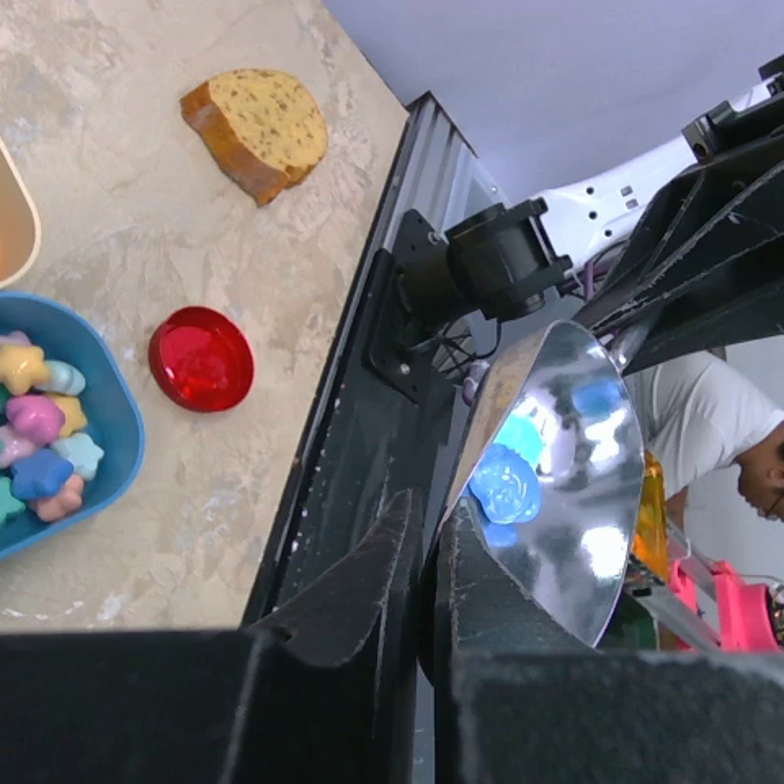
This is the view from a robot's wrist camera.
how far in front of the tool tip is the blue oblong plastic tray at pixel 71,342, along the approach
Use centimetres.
Roughly 13.7 cm.
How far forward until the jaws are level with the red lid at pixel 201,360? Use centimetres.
The red lid at pixel 201,360: 19.6 cm.
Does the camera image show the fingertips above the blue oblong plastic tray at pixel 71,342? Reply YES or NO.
NO.
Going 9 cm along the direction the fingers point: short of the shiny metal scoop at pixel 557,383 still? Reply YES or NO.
NO
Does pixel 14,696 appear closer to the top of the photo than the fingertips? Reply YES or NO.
NO.
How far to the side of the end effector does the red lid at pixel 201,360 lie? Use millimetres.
154 mm to the left, more or less.
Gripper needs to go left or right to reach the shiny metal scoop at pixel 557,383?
Right for the shiny metal scoop at pixel 557,383.
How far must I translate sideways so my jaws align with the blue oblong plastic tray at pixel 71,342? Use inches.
7.0 in to the left to line up with the blue oblong plastic tray at pixel 71,342.
